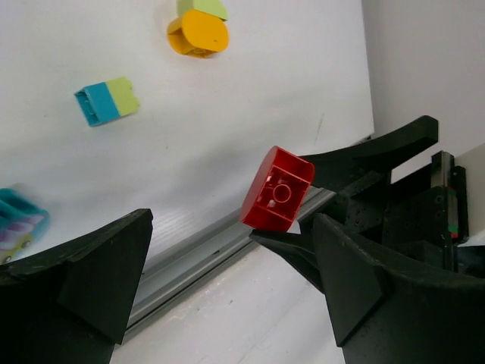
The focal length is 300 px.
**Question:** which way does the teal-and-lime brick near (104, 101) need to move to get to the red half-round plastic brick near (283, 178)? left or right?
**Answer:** Right.

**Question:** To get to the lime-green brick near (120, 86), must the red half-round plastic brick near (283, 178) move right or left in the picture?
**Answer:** Left.

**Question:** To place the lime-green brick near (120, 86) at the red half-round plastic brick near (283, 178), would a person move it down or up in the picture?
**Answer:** Down.

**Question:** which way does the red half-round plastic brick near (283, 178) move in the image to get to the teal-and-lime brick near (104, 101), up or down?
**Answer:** Up.

